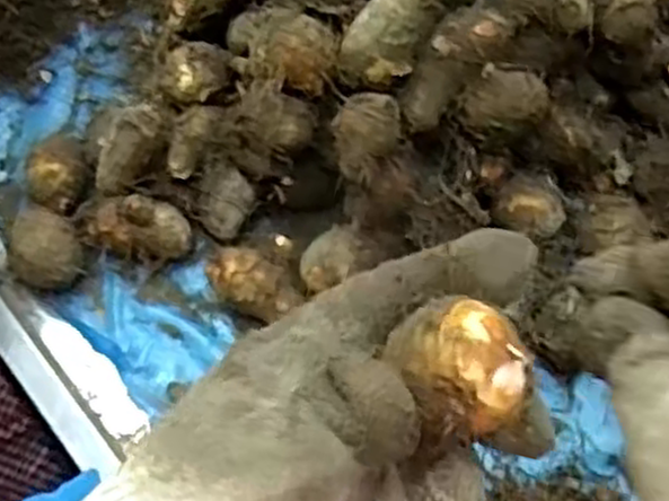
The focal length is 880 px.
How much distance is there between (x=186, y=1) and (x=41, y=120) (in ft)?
0.48

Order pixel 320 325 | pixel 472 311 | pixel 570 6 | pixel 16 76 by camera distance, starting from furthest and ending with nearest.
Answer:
pixel 16 76 > pixel 570 6 > pixel 320 325 > pixel 472 311

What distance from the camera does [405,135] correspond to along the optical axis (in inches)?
19.97

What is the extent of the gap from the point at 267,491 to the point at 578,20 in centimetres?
34.4

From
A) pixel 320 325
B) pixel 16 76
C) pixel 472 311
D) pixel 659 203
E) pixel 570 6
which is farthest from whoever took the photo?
pixel 16 76

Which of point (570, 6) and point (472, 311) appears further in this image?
point (570, 6)

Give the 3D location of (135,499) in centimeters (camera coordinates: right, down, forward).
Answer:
(-6.1, 7.7, 27.5)

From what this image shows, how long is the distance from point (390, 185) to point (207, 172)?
126mm

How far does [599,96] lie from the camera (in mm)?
560

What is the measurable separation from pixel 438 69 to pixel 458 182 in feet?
0.24

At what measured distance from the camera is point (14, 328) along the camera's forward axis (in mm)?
554

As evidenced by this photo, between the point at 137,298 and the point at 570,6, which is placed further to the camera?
the point at 137,298

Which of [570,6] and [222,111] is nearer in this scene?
[570,6]

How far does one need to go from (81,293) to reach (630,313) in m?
0.39

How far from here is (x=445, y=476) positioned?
0.913 ft

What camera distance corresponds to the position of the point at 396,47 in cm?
48.3

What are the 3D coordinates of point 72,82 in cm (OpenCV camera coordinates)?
(-20.1, -12.9, 67.9)

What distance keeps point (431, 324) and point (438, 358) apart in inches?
0.45

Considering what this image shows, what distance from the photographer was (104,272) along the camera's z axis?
57.7cm

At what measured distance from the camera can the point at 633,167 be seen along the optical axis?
55.3 cm

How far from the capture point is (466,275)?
10.66 inches

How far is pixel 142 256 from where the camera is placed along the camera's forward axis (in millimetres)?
576

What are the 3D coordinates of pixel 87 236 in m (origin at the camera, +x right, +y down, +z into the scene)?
(-0.161, -0.009, 0.578)
